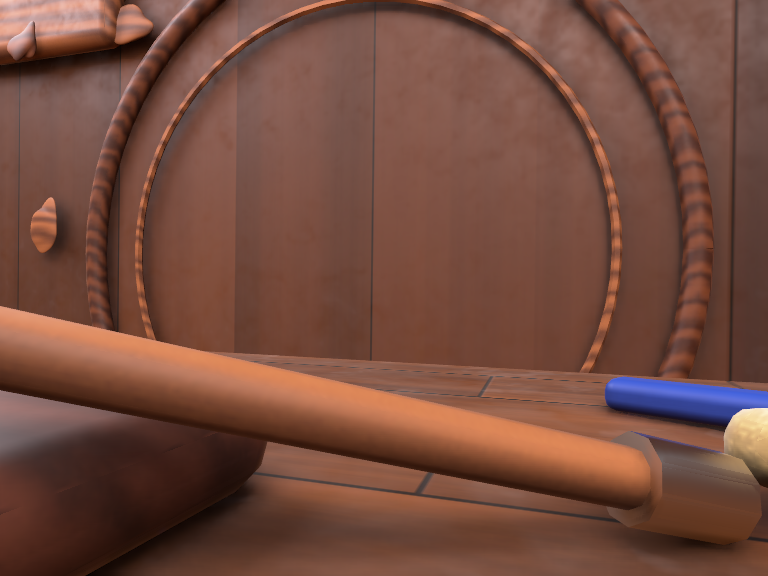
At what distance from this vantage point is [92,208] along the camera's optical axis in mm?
1176

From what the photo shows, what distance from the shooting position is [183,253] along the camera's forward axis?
114.6 centimetres

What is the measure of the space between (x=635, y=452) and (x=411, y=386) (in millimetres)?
227

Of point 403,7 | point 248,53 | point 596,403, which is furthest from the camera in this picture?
point 248,53

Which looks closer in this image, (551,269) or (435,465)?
(435,465)

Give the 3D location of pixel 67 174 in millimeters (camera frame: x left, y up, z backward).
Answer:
(736, 264, -1240)

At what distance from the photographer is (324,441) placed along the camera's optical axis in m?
0.115

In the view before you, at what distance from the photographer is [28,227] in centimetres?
127.5

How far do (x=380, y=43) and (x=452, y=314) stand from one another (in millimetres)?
532

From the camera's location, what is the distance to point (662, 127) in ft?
2.822

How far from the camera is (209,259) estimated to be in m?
1.127

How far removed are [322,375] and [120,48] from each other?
1.139m

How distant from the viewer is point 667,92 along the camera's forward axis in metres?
0.840

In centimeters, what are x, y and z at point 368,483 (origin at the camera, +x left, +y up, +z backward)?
(0.5, -6.7, -18.2)

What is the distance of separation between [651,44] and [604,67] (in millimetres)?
75

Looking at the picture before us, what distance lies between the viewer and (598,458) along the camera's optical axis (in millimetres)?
129

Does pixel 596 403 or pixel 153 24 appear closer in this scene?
pixel 596 403

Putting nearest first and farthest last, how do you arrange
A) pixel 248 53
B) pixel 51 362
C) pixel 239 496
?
1. pixel 51 362
2. pixel 239 496
3. pixel 248 53

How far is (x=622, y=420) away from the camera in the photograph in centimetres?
27.2

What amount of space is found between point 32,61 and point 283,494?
4.895 feet

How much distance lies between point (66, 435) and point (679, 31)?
1029 mm

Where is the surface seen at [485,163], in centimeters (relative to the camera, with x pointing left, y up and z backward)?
(-18.2, 22.3, -95.6)
